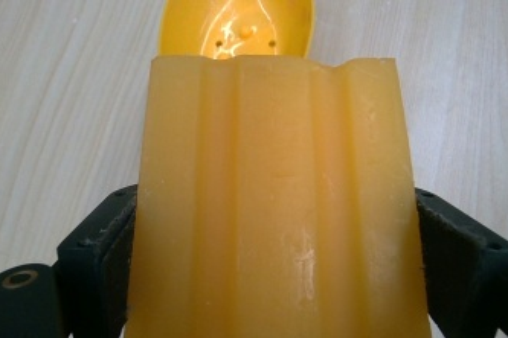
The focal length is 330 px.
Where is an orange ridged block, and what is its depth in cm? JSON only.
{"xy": [278, 274], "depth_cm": 7.3}
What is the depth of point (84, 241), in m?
0.066
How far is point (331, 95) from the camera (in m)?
0.082
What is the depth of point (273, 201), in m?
0.076
